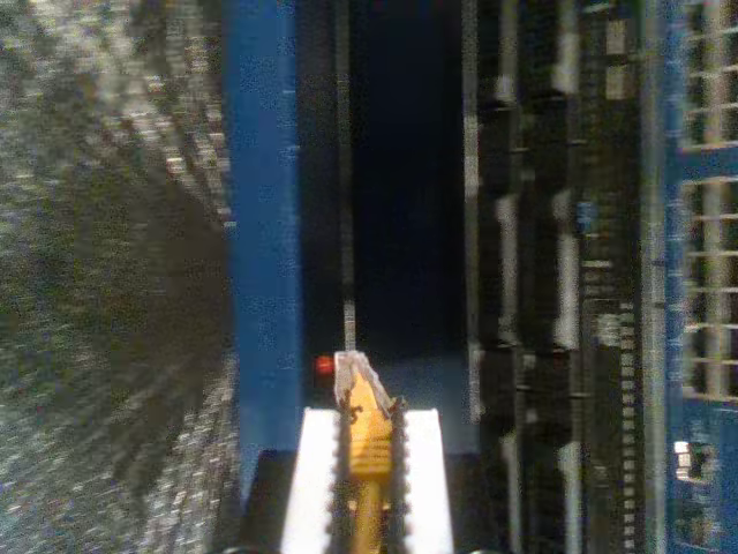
Q1. Could you estimate how far the dark rack at (x=542, y=290) is from the camera?
A1. 31.8 cm or so.

Q2. How far away from the viewer does the spot at pixel (x=534, y=264) sit?
A2. I'd estimate 32.0 cm.

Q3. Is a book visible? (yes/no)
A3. no

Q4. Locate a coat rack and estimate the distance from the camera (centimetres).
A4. The camera can't see the coat rack from here.

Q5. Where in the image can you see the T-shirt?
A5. I can't find the T-shirt in this picture.

